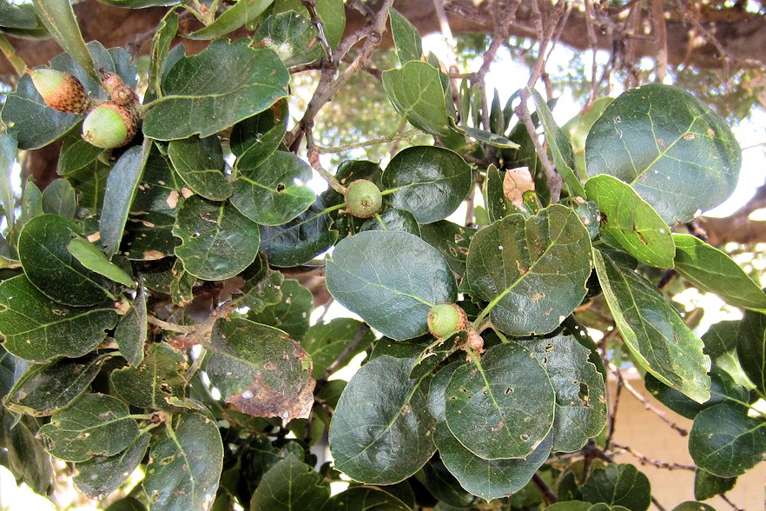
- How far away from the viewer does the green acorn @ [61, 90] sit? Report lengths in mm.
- 328 millimeters from the camera.
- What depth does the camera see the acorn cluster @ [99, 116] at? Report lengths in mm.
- I'd estimate 315 millimeters.
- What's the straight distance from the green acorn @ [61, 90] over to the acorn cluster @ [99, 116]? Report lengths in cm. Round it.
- Estimated: 2 centimeters.
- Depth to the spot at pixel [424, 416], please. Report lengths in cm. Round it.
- Estimated at 33 centimeters.
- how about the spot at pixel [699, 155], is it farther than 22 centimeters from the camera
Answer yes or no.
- Yes
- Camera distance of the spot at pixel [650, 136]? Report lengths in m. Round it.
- Roughly 0.34 meters.
